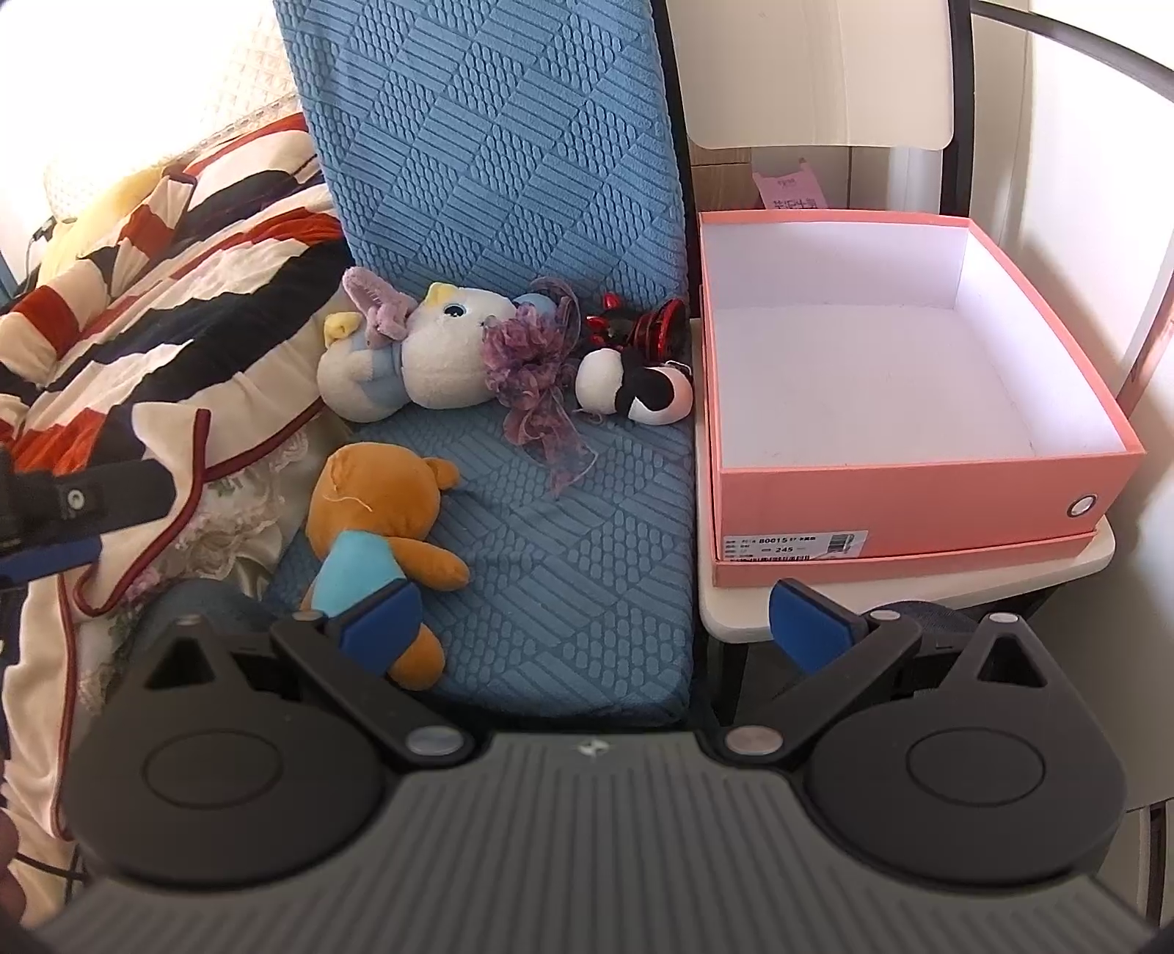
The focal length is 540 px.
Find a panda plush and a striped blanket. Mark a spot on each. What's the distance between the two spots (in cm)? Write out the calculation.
Panda plush: at (613, 382), depth ~ 46.8 cm
Striped blanket: at (177, 346), depth ~ 44.2 cm
Difference in the image plane ~ 46.9 cm
Depth difference = 46.8 - 44.2 = 2.6 cm
Distance = sqrt(difference in the image plane**2 + depth difference**2) = sqrt(46.9**2 + 2.6**2) = 47.0 cm
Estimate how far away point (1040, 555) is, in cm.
29.1
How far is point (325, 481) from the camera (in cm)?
38.9
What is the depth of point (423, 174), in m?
0.467
